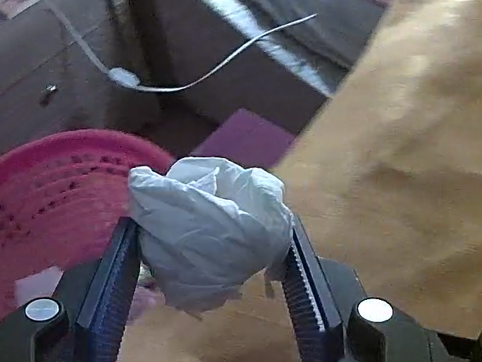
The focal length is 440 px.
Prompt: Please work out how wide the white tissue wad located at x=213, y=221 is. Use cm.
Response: About 3.9 centimeters

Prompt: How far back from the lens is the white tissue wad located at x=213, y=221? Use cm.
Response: About 10.6 centimeters

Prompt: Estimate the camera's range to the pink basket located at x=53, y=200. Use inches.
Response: About 12.9 inches

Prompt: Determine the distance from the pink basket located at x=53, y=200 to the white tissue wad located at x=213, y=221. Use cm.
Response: About 25.8 centimeters

